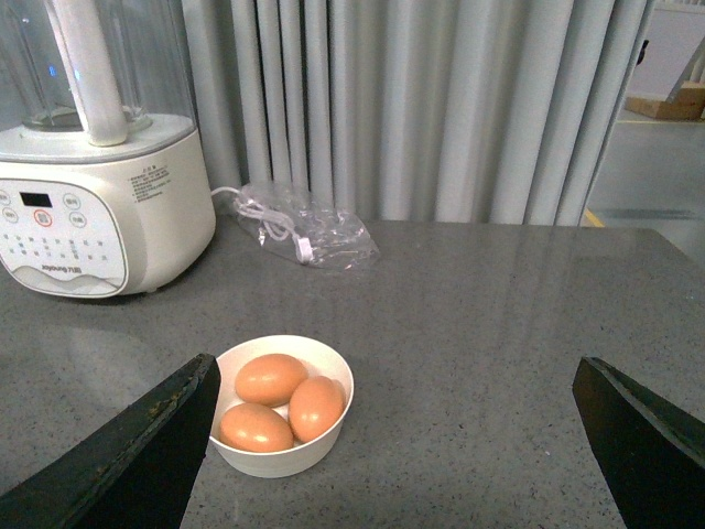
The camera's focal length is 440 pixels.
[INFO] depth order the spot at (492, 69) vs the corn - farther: Corn not found.
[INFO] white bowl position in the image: (284, 456)
